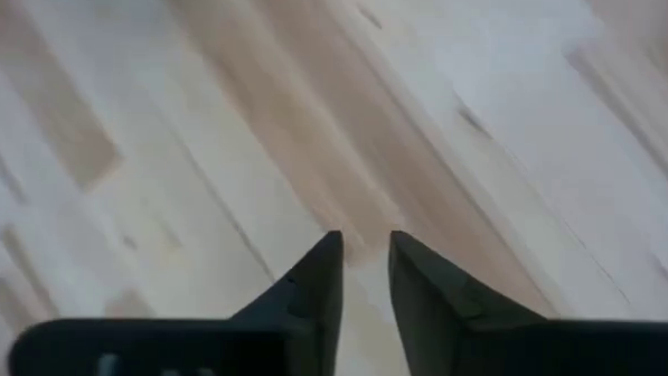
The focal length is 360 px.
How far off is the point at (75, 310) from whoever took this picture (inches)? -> ~10 inches
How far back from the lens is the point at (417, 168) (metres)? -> ~0.20 metres
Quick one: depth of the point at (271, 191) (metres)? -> ~0.22 metres
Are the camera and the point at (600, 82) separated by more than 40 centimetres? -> No
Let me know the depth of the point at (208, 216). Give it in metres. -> ~0.23 metres
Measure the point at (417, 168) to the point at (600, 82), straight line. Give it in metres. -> ~0.10 metres
